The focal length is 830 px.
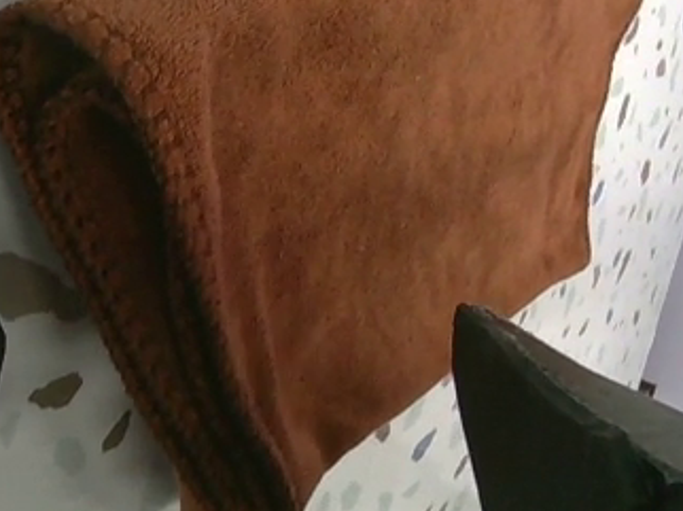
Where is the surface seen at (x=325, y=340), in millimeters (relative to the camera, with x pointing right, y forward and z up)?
(-5, 224, -22)

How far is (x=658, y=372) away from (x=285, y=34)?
0.708 metres

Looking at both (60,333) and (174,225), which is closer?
(174,225)

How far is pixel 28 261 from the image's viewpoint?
0.498ft

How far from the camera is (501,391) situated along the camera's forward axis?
123mm

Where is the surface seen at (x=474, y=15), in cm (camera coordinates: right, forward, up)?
(3.8, 23.7, 6.9)

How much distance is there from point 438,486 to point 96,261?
11.51 inches

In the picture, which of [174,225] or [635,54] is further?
[635,54]

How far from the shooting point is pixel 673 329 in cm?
77.7

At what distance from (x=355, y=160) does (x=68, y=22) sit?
0.331 feet

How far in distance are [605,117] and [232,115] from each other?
31.7cm

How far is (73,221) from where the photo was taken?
0.136 meters

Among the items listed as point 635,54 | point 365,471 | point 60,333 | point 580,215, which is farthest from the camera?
point 635,54

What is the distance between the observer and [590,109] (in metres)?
0.360

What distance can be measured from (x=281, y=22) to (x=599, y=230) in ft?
1.207

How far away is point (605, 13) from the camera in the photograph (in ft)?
1.109

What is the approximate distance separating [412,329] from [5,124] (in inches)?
6.42

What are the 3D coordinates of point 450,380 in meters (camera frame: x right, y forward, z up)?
(0.046, 0.366, -0.053)

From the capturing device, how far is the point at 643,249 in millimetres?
611

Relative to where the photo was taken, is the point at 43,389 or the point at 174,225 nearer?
the point at 174,225

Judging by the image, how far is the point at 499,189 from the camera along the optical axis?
297 mm

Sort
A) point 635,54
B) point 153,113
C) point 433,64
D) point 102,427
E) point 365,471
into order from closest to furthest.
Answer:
point 153,113 → point 102,427 → point 433,64 → point 365,471 → point 635,54

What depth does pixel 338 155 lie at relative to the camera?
0.201m
